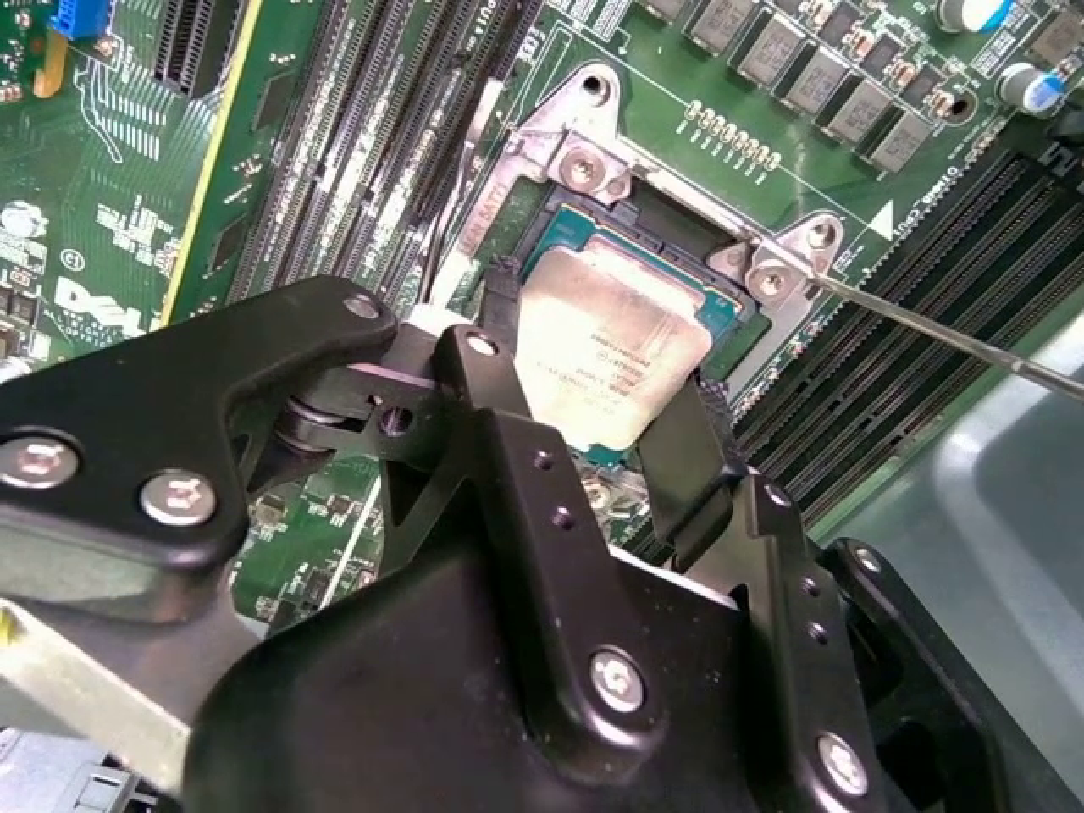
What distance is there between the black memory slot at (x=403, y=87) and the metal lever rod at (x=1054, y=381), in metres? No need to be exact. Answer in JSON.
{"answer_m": 0.12}
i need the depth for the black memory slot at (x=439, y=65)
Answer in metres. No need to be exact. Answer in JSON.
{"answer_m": 0.12}
